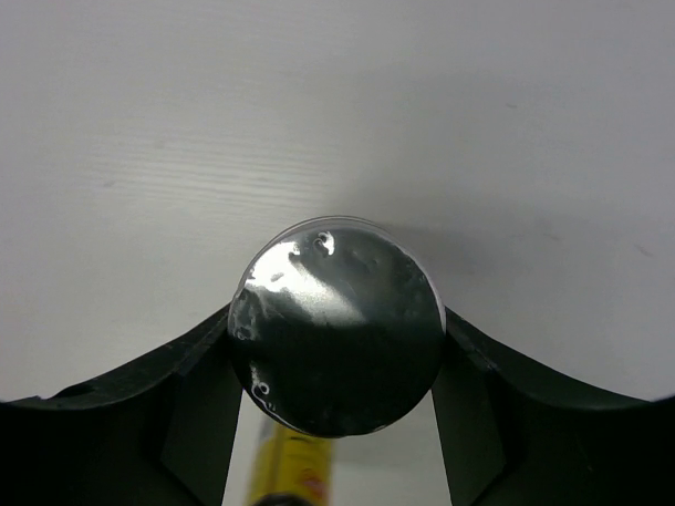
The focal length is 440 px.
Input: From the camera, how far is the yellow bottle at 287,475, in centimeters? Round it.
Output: approximately 21 centimeters
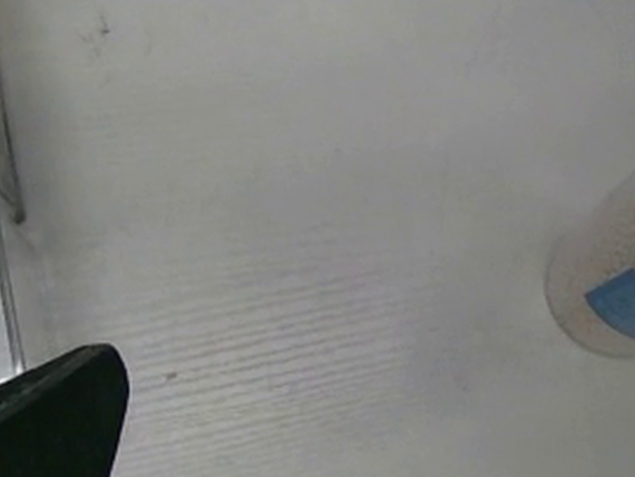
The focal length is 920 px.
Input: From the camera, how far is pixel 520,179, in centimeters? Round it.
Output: approximately 38 centimeters
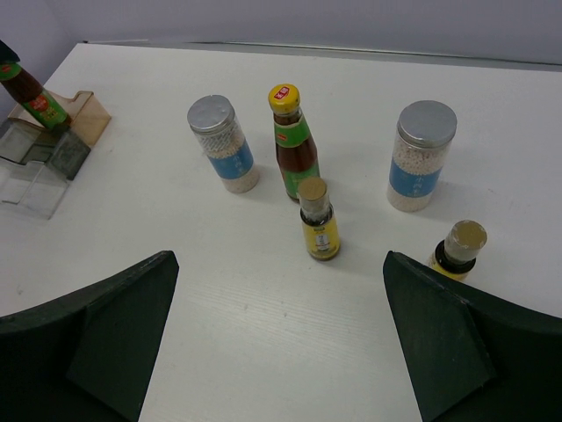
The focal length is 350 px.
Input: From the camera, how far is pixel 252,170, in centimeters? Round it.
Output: approximately 52 centimeters
